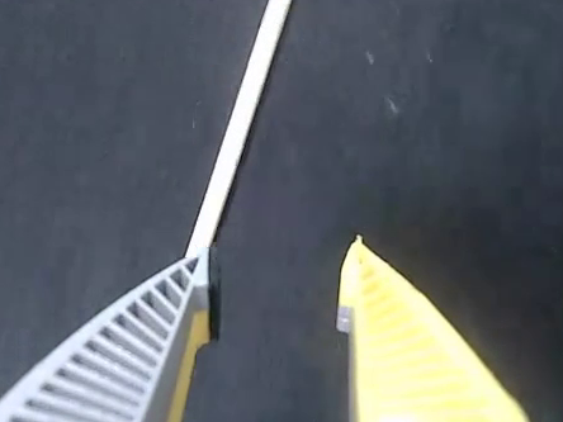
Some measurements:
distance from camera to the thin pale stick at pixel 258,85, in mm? 183 millimeters
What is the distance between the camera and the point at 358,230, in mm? 174 millimeters
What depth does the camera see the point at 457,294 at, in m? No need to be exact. 0.17 meters
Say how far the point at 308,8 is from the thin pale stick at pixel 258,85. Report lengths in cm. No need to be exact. 3 centimeters
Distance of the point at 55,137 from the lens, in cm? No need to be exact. 20 centimeters
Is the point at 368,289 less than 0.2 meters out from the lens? Yep
